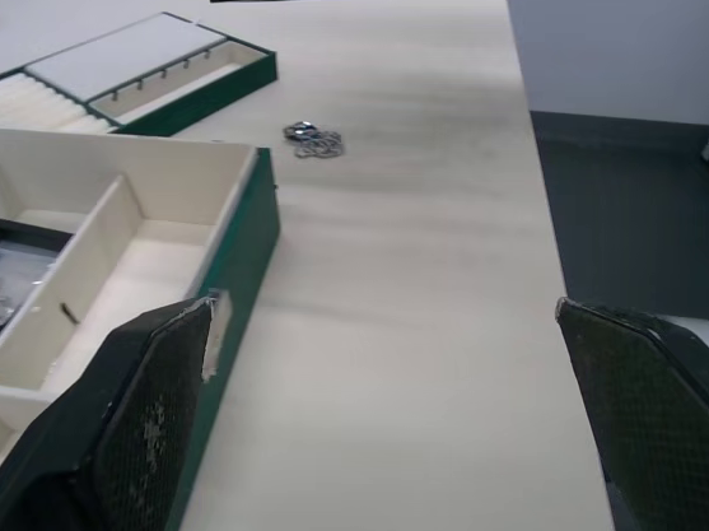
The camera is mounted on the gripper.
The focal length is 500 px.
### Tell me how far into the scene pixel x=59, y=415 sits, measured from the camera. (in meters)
0.060 meters

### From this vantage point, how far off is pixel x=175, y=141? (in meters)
0.262 meters

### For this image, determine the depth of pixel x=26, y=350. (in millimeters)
213 millimeters

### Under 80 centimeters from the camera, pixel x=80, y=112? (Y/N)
Y

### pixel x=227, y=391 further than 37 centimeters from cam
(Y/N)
N

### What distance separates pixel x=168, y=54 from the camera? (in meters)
0.429 meters

